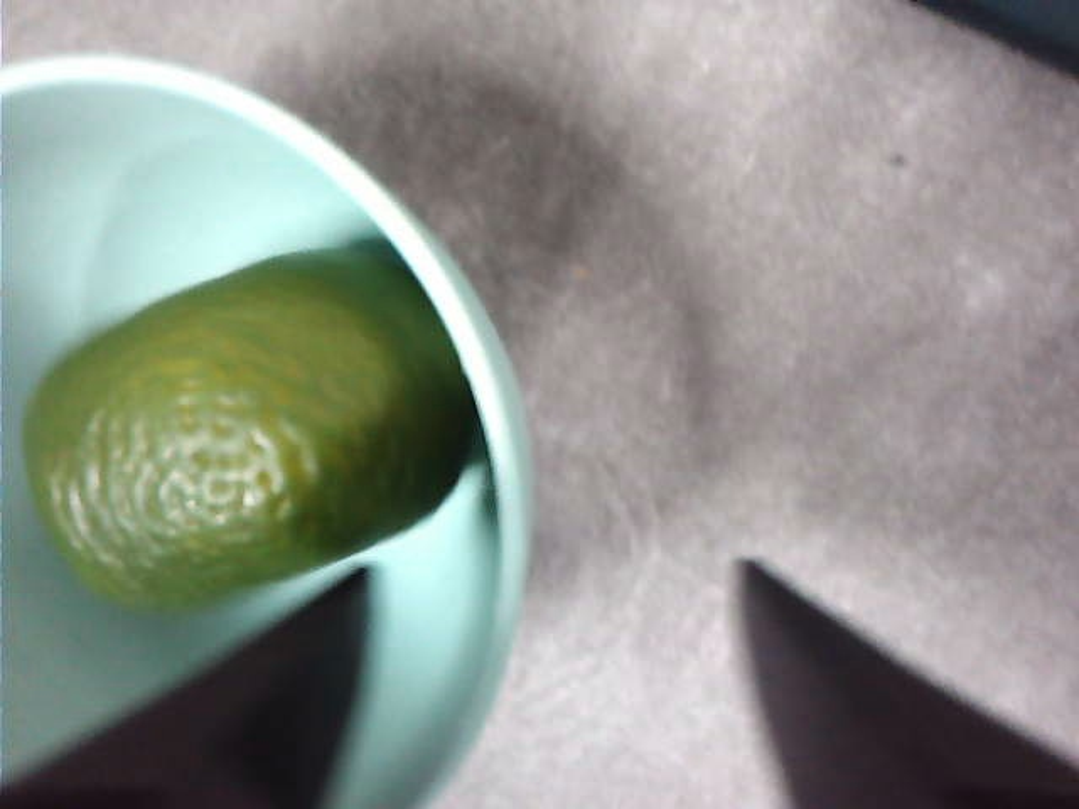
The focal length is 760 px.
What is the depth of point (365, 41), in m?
0.148
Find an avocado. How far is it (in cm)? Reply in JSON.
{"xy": [236, 455], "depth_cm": 9.9}
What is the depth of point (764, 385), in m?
0.139
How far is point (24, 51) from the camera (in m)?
0.166
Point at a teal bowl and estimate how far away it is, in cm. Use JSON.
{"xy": [506, 489], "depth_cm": 9.2}
